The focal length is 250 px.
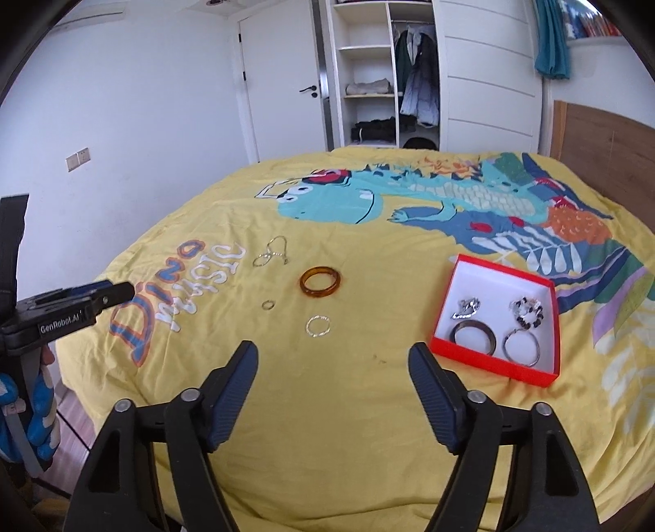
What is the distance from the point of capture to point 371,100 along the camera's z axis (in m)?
1.612

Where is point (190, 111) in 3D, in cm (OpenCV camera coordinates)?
(-118.2, -139.2, 149.8)

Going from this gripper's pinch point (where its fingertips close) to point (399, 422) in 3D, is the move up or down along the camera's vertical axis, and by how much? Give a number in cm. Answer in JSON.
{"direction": "down", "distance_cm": 13.1}

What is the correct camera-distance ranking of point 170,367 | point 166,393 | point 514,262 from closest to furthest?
point 166,393, point 170,367, point 514,262

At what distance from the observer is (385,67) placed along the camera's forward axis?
1.468m

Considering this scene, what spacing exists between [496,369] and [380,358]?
0.547 feet

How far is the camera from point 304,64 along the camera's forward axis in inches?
59.53

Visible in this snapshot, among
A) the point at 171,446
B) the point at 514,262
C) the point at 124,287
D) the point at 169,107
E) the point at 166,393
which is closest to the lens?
the point at 171,446

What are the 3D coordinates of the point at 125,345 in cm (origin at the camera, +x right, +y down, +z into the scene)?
(-40.3, 12.7, 35.3)

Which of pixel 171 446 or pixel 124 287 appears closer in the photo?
pixel 171 446

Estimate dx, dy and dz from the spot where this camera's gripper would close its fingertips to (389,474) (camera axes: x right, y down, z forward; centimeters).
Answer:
(6.0, 17.5, 7.9)

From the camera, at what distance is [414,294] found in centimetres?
41.8

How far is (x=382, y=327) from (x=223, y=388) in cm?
31.9

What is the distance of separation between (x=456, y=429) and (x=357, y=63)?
2339 millimetres

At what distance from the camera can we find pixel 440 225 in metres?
0.572

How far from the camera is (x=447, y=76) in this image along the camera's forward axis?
1.055 metres

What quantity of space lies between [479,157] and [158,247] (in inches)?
57.69

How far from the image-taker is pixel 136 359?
1.093ft

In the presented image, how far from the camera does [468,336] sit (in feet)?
1.106

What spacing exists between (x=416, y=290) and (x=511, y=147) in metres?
1.581

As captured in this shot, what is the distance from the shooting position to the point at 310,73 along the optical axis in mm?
1554

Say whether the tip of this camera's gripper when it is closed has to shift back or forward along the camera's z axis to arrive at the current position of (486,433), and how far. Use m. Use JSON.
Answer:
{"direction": "back", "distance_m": 0.075}

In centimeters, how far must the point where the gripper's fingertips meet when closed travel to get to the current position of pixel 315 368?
21.8

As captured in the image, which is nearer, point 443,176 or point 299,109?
point 443,176

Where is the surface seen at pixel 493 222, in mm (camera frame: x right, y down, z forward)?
(427, -151, 565)

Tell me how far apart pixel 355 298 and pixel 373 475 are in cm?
27.8

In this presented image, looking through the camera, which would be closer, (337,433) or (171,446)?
(171,446)
